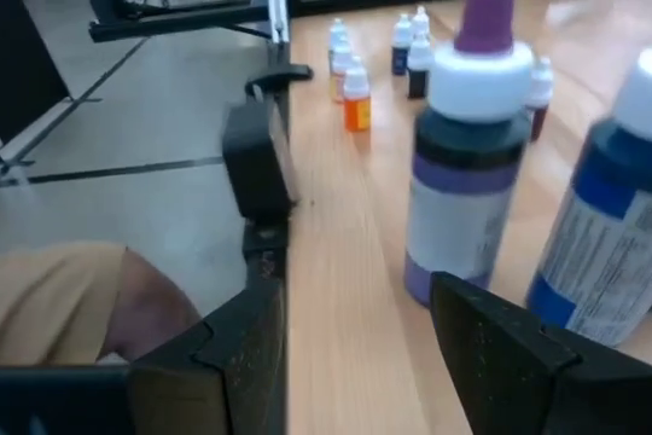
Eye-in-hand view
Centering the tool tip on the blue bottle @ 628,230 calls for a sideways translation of 72 millimeters to the right.
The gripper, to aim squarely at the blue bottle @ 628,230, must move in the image up.
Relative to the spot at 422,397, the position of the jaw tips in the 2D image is higher.
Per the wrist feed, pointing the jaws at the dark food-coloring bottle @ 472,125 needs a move up.
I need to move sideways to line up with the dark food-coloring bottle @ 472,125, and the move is 33 millimeters to the right.
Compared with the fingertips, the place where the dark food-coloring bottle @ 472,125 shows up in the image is higher.
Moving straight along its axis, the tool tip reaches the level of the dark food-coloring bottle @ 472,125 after 18 millimeters.
